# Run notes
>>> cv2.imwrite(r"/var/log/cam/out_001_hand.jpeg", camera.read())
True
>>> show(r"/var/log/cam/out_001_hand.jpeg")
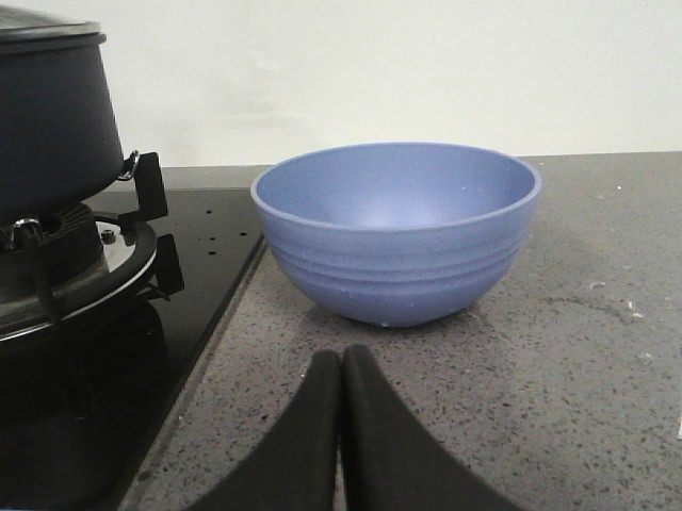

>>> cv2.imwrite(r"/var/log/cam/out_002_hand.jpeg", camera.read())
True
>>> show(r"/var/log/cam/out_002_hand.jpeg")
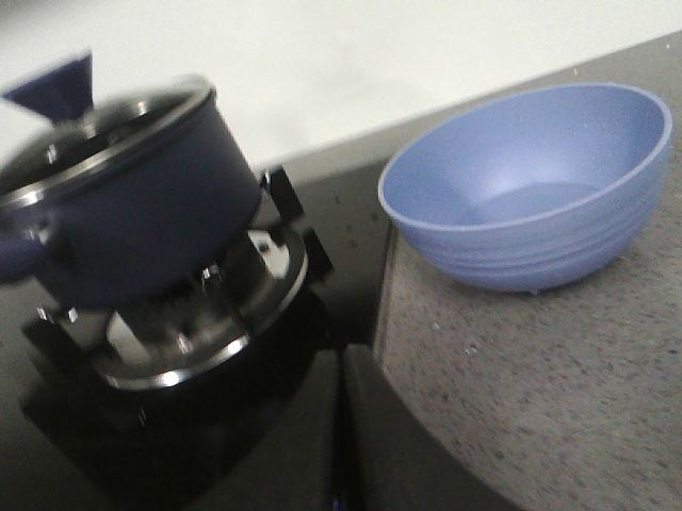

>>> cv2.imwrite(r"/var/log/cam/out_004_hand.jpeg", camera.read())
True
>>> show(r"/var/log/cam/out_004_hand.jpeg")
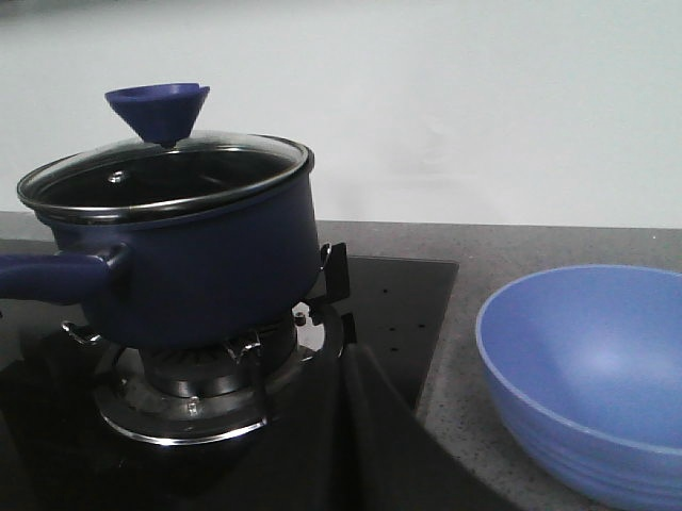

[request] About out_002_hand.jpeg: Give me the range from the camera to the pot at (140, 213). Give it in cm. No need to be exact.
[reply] 29 cm
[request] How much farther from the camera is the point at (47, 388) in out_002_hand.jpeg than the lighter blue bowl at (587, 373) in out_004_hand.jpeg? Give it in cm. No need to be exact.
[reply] 7 cm
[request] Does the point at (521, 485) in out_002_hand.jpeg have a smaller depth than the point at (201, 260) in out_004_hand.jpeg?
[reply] yes
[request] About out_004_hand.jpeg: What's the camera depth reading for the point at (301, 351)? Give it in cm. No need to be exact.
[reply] 38 cm
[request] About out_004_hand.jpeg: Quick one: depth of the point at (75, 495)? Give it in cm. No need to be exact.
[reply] 29 cm
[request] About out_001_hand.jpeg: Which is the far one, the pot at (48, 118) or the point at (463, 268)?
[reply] the pot at (48, 118)
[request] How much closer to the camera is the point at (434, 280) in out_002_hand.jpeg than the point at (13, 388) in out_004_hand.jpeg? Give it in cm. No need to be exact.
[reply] 6 cm
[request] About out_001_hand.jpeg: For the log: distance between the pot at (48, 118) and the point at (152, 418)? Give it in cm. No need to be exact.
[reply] 16 cm
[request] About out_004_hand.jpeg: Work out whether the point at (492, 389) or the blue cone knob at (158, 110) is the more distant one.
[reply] the blue cone knob at (158, 110)
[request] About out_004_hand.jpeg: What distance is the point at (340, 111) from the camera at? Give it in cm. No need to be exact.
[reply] 58 cm
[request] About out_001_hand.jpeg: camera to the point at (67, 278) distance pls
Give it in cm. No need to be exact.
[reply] 32 cm
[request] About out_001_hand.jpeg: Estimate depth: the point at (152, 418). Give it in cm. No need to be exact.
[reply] 22 cm
